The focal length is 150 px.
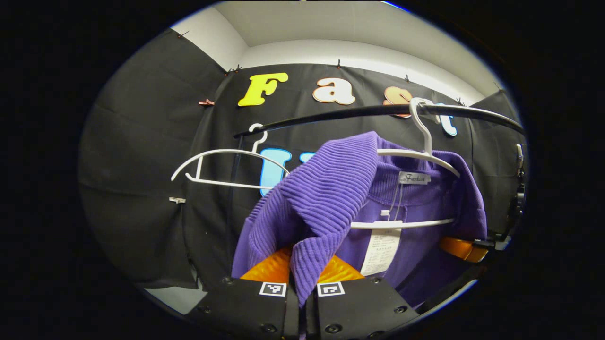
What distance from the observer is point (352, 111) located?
21.6 centimetres

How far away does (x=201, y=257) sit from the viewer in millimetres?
711

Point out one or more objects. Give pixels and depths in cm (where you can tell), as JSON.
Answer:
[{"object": "black rail", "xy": [359, 112], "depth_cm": 21.0}, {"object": "paper tag", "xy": [380, 250], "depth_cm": 14.9}, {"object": "empty white hanger", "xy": [227, 165]}, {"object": "purple ribbed garment", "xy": [331, 189], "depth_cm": 10.2}]

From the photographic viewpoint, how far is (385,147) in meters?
0.160

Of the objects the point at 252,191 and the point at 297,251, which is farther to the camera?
the point at 252,191

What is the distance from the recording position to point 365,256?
0.481 feet

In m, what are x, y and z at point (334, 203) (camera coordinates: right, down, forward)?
(0.021, 0.023, 0.093)

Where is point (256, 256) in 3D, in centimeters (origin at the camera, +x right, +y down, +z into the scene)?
(-3.7, 7.7, 10.1)

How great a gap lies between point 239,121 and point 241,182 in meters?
0.404

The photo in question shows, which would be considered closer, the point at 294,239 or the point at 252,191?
the point at 294,239

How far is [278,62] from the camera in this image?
0.860 meters

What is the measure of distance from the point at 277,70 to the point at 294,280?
1155mm

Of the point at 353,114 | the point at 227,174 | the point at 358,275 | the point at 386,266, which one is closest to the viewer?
the point at 358,275

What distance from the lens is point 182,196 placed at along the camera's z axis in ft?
2.454

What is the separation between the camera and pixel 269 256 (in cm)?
9.4

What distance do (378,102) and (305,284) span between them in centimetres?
89.3

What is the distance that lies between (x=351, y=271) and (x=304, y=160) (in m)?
0.624

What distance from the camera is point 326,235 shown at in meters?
0.082
